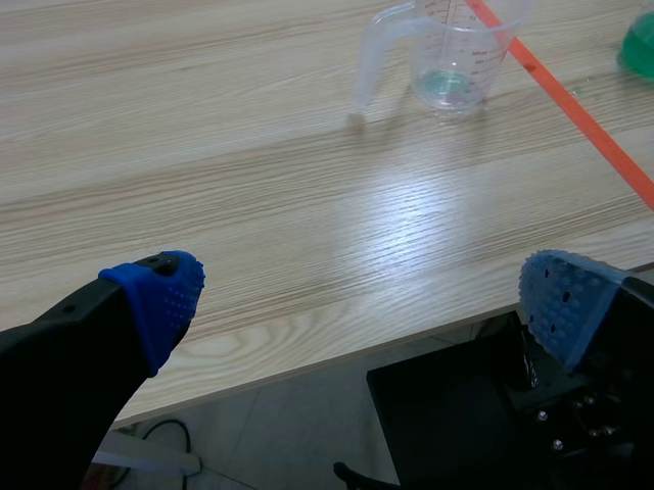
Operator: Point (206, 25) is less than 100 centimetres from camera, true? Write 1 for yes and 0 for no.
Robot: 1
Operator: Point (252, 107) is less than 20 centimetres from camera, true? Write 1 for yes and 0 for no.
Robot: 0
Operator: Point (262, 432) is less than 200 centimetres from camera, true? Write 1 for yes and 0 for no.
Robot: 1
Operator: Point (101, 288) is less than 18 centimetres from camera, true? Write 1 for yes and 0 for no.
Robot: 1
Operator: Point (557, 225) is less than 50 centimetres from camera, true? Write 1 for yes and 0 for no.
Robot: 1
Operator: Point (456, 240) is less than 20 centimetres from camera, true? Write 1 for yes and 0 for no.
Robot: 0
